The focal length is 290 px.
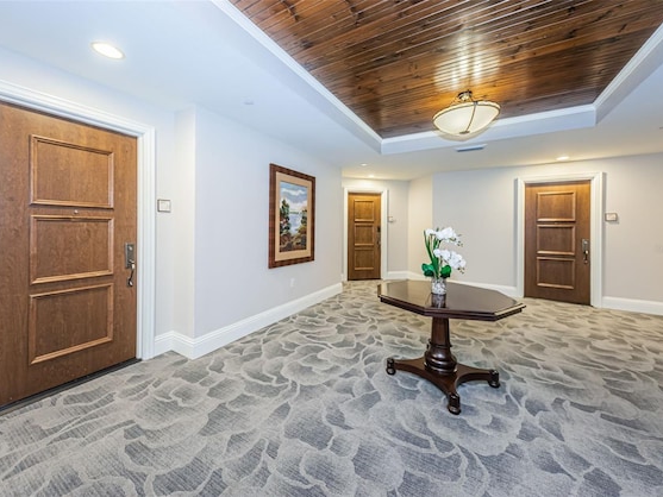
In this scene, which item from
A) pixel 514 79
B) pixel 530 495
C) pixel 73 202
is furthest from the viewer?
pixel 514 79

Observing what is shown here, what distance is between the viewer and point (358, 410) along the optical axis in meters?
2.04

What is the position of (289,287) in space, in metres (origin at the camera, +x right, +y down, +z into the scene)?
(-0.61, 0.55, 4.17)

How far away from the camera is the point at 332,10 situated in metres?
1.85

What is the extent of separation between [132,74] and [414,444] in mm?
3212

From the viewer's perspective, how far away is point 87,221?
2302 mm

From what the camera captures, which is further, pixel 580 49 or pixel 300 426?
pixel 580 49

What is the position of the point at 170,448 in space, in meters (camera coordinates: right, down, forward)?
(-0.92, 1.14, 1.63)

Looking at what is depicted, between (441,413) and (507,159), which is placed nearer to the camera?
(441,413)

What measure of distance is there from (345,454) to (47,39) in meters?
3.08

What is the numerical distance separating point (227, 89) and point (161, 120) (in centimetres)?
88

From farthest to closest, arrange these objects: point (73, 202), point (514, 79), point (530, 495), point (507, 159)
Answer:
point (507, 159), point (514, 79), point (73, 202), point (530, 495)

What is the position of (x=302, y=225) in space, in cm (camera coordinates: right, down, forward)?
(-45, -34, 435)

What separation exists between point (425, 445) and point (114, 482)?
1.65m

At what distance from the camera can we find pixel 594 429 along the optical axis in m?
1.94

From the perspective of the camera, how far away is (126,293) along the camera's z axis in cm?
260

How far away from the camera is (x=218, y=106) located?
9.04 ft

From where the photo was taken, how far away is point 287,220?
4.03 m

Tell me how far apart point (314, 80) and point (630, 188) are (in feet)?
16.7

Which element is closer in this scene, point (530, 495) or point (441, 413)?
point (530, 495)

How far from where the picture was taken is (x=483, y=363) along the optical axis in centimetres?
282

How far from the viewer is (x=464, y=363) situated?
9.17 ft

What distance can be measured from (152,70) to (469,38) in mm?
2326
